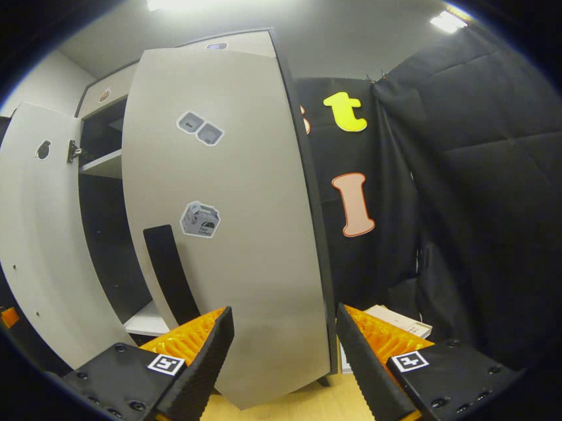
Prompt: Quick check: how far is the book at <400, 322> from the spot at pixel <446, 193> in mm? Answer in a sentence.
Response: The 3D distance between the book at <400, 322> and the spot at pixel <446, 193> comes to 573 millimeters.

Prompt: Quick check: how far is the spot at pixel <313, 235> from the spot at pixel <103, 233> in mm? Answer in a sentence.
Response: The 3D distance between the spot at pixel <313, 235> and the spot at pixel <103, 233> comes to 505 millimeters.

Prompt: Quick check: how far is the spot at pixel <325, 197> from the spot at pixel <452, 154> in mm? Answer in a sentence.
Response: The 3D distance between the spot at pixel <325, 197> and the spot at pixel <452, 154> comes to 564 millimeters.

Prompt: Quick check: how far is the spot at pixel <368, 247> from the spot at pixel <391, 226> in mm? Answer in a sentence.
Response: The 3D distance between the spot at pixel <368, 247> and the spot at pixel <391, 226> comes to 155 millimeters.

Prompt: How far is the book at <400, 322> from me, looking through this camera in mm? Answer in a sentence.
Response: Seen from the camera, the book at <400, 322> lies at a depth of 481 millimeters.

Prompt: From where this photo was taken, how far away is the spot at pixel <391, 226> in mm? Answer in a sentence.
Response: The spot at pixel <391, 226> lies at roughly 884 millimeters from the camera.

